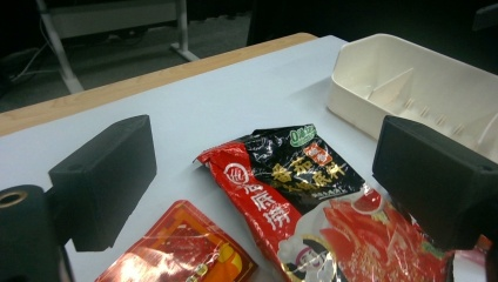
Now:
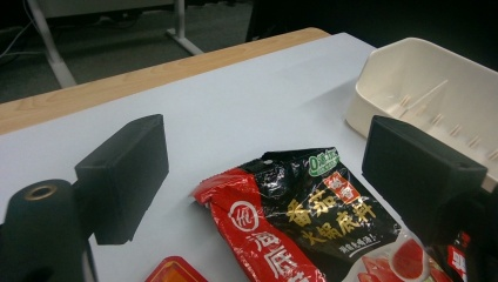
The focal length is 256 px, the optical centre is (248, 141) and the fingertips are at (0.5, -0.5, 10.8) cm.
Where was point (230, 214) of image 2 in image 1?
[225, 171]
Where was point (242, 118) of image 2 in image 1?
[236, 106]
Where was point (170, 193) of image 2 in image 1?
[179, 161]
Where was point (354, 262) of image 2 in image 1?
[321, 201]
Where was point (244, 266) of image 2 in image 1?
[235, 202]
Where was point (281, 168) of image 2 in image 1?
[266, 140]
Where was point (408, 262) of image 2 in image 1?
[366, 203]
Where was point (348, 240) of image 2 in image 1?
[320, 190]
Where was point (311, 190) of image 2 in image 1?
[293, 157]
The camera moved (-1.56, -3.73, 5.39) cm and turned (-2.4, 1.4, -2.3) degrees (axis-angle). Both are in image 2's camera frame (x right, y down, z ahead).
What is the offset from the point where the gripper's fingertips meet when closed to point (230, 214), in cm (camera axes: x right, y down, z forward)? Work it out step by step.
Same point in image 1: (225, 171)
Lens distortion: small
Corrected for the turn = (225, 171) rotated by (2.4, -1.4, 2.3) degrees = (218, 159)
Parallax in y = 159 − 214 = -55 px
Pixels from centre = 159 − 141 = 18 px
Depth = (focal length × move down − pixels from centre × move ahead) / parallax = (256 × (-3.73) − 18 × 5.39) / (-55) = (-954.88 − 97.02) / (-55) = -1051.9 / (-55) = 19.1 cm
Right of the camera = (x − centre x) × depth / focal length = (230 − 248) × 19.1 / 256 = -1.3 cm
Down from the camera = (y − centre y) × depth / focal length = (214 − 141) × 19.1 / 256 = 5.4 cm
Offset = (right, down, depth) − fingertips = (-1.3, 5.4, 19.1) − (0.5, -0.5, 10.8) = (-1.8, 5.9, 8.3) cm
Between the fingers? no
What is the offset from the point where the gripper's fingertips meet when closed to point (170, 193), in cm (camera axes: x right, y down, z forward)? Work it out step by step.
Same point in image 1: (179, 161)
Lens distortion: small
Corrected for the turn = (179, 161) rotated by (2.4, -1.4, 2.3) degrees = (172, 147)
Parallax in y = 147 − 193 = -46 px
Pixels from centre = 147 − 141 = 6 px
Depth = (focal length × move down − pixels from centre × move ahead) / parallax = (256 × (-3.73) − 6 × 5.39) / (-46) = (-954.88 − 32.34) / (-46) = -987.22 / (-46) = 21.5 cm
Right of the camera = (x − centre x) × depth / focal length = (170 − 248) × 21.5 / 256 = -6.6 cm
Down from the camera = (y − centre y) × depth / focal length = (193 − 141) × 21.5 / 256 = 4.4 cm
Offset = (right, down, depth) − fingertips = (-6.6, 4.4, 21.5) − (0.5, -0.5, 10.8) = (-7.1, 4.9, 10.7) cm
Between the fingers? no
